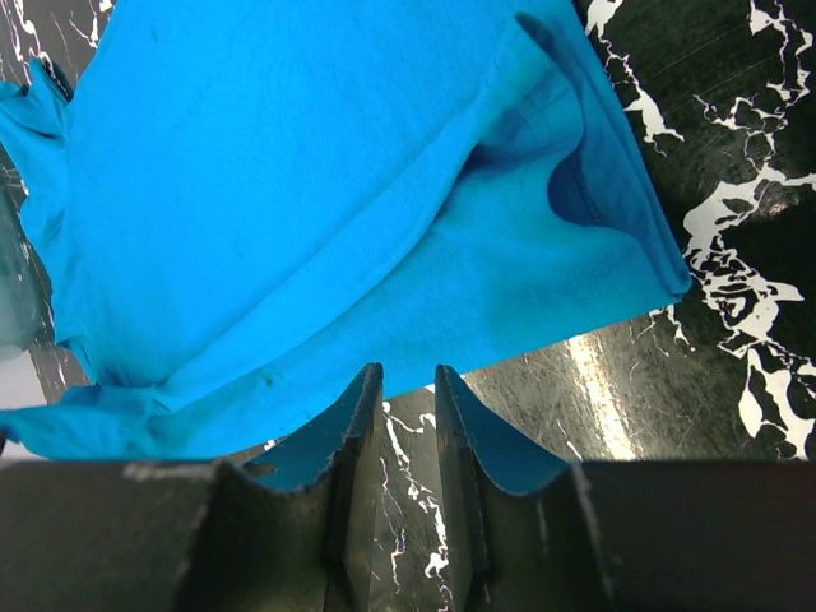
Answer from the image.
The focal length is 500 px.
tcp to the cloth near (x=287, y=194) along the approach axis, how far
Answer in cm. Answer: 15.4 cm.
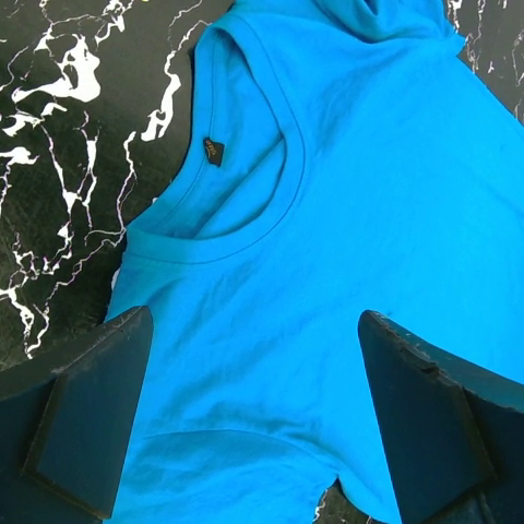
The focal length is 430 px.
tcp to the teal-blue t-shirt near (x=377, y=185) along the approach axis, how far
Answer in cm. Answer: 21.9 cm.
